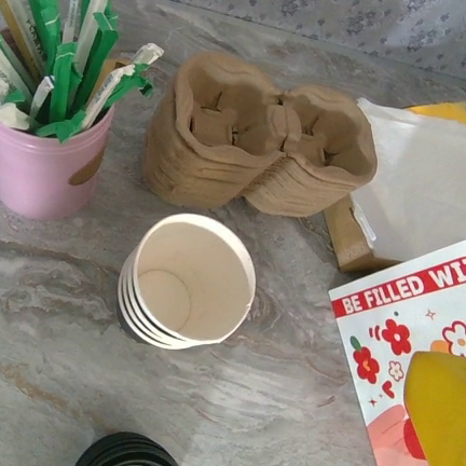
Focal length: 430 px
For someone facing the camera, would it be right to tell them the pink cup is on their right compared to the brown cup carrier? yes
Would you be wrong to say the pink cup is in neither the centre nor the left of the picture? yes
